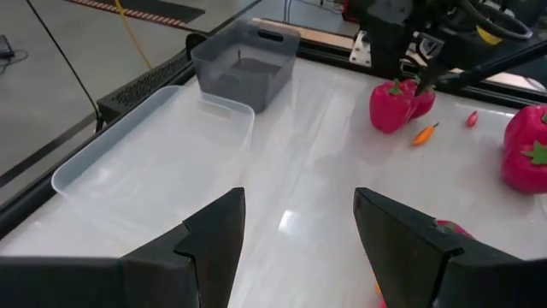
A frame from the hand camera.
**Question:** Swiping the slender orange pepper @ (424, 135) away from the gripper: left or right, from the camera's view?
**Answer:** right

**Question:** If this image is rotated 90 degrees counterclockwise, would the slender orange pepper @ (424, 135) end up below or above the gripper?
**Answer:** above

